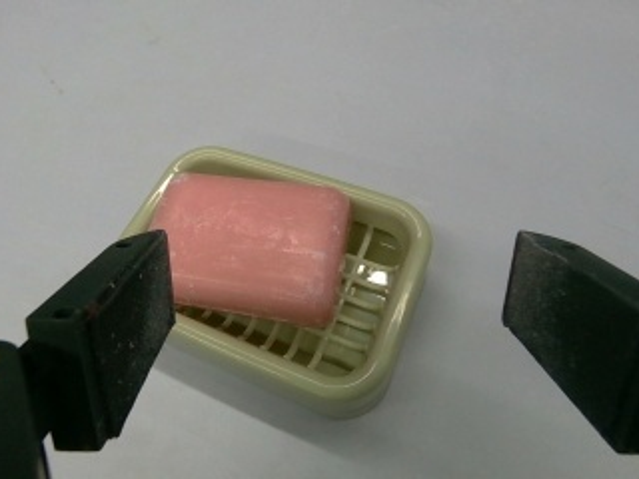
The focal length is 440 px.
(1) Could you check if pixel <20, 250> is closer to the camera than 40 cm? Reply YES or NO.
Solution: YES
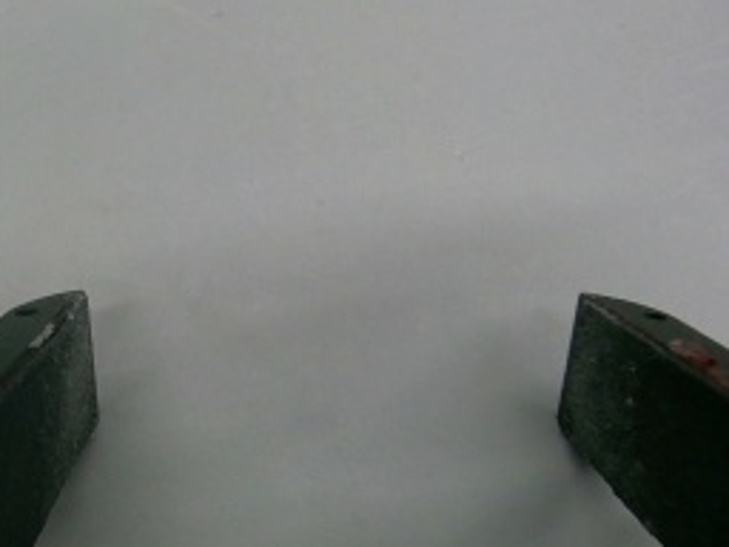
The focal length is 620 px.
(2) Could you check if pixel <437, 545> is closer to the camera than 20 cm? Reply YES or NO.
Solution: YES
